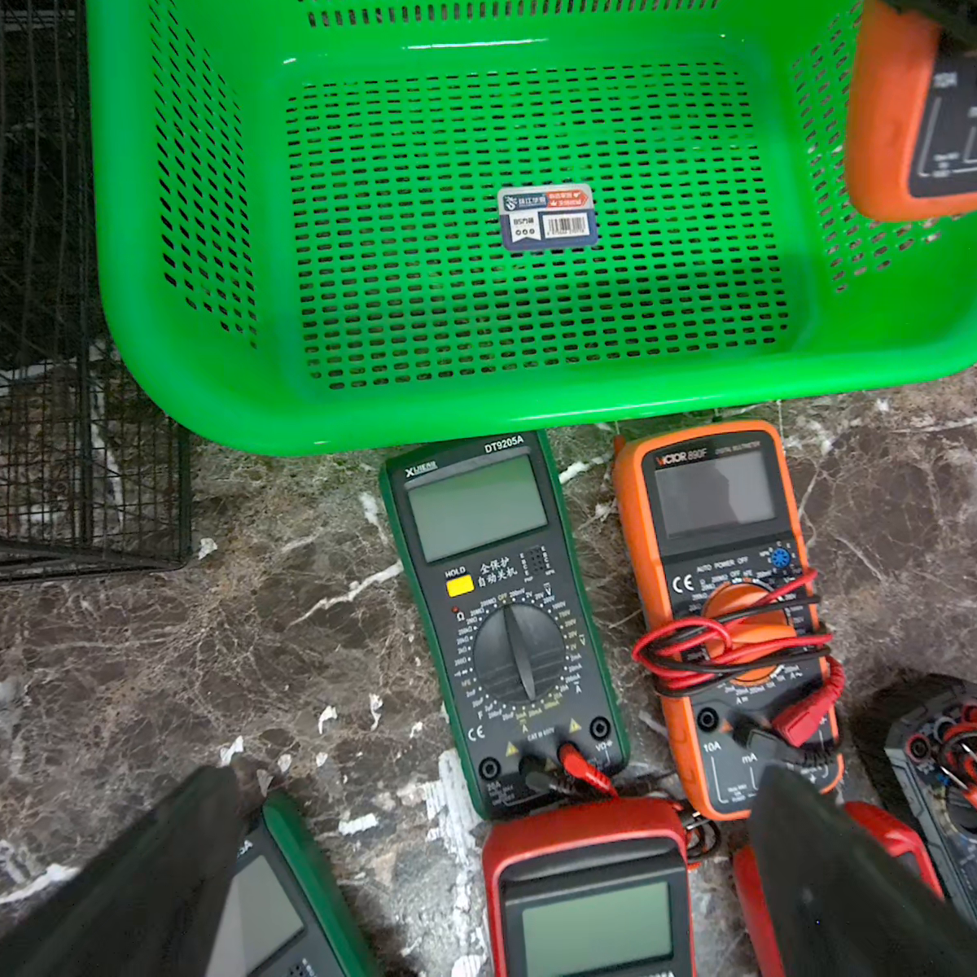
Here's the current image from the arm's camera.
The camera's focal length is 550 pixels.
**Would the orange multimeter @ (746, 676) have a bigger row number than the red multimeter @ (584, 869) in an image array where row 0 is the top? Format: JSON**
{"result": "no"}

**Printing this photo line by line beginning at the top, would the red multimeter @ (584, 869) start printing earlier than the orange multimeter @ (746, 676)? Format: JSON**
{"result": "no"}

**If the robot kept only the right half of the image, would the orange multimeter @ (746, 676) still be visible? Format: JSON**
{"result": "yes"}

